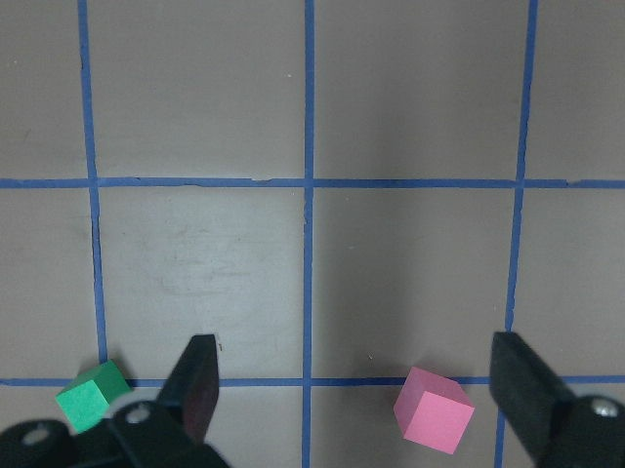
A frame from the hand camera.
Wrist-cam up/down from the tool axis toward the pink cube at pixel 434,409:
down
the green cube at pixel 93,395 from fingertips, gripper axes (cm):
left: 26.1, then down: 20.1, then forward: 28.8
the pink cube at pixel 434,409 L/R of the jaws:
right
fingertips to the pink cube at pixel 434,409 along approach axis (cm):
29.2
